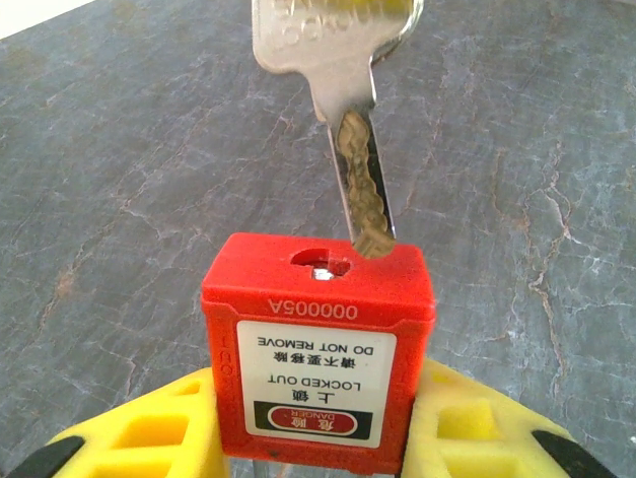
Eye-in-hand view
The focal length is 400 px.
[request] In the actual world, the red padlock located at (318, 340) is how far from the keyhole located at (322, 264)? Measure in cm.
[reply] 1.6 cm
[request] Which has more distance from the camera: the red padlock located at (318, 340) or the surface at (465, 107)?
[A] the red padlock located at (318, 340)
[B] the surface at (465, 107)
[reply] [B] the surface at (465, 107)
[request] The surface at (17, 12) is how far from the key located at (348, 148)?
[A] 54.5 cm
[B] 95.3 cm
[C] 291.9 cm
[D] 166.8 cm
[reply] [A] 54.5 cm
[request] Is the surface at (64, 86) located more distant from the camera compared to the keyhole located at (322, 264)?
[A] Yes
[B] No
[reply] [A] Yes
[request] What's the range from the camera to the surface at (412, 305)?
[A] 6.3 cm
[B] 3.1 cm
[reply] [A] 6.3 cm
